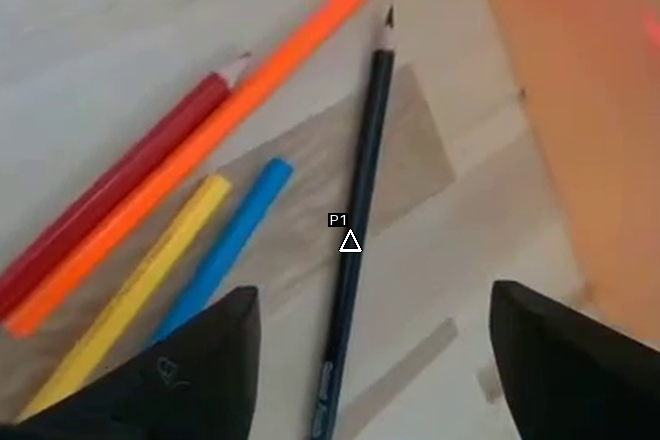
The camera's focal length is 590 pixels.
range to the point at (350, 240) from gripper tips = 82 millimetres
